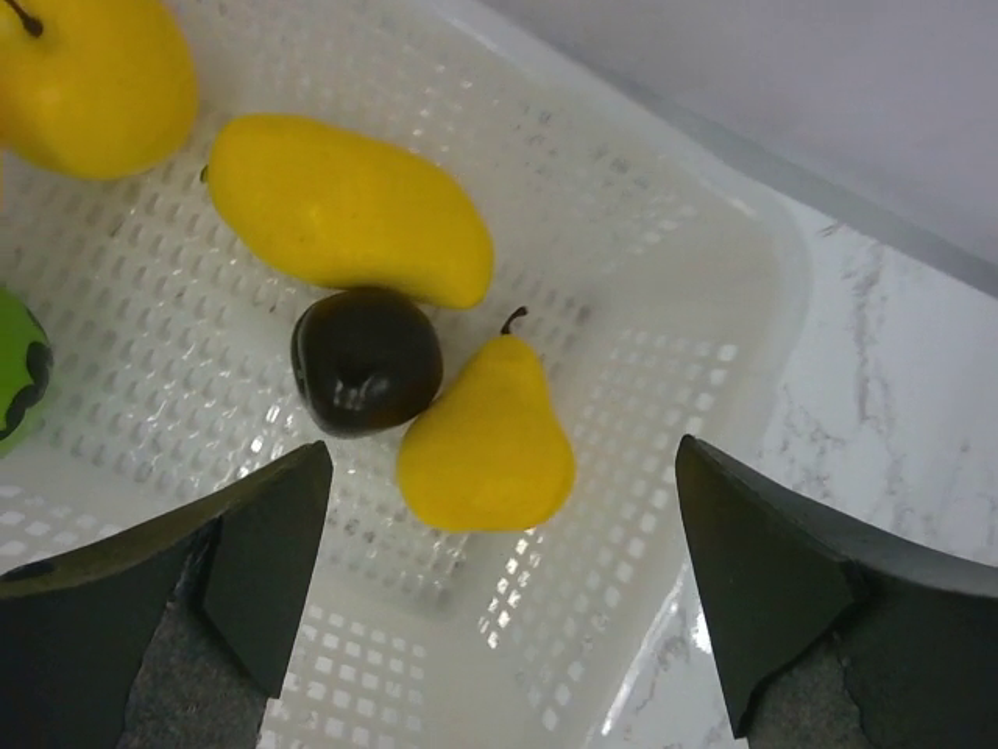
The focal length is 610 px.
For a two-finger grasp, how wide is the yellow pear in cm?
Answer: Something like 6.8 cm.
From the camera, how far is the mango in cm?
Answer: 23.4 cm from the camera.
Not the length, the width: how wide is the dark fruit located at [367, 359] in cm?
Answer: Roughly 5.8 cm.
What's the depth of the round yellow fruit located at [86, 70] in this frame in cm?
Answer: 20.1 cm.
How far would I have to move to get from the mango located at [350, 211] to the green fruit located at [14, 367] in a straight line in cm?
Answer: Straight line: 12.9 cm.
